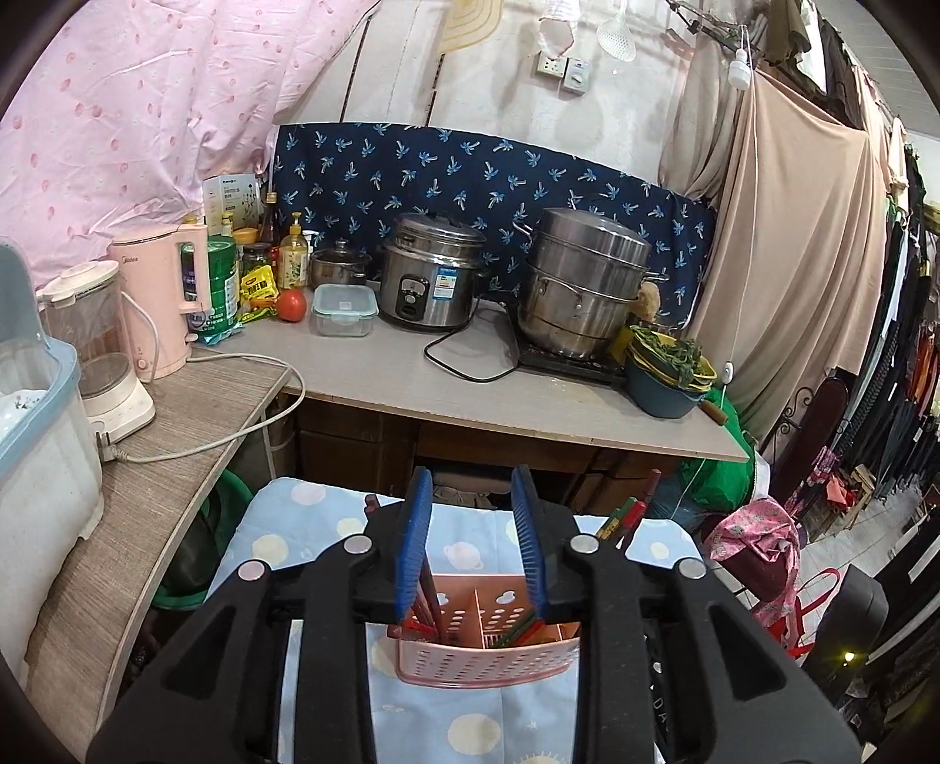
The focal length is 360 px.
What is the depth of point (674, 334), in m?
1.012
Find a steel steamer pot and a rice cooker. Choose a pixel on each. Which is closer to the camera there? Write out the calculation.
Steel steamer pot: at (588, 261), depth ~ 68.9 cm
Rice cooker: at (432, 271), depth ~ 79.0 cm
Depths: 68.9 < 79.0
Closer to the camera: steel steamer pot
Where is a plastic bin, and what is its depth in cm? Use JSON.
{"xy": [344, 308], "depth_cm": 73.7}
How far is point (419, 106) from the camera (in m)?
0.892
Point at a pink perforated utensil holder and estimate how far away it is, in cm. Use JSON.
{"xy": [465, 667], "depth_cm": 22.6}
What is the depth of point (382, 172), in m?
0.919
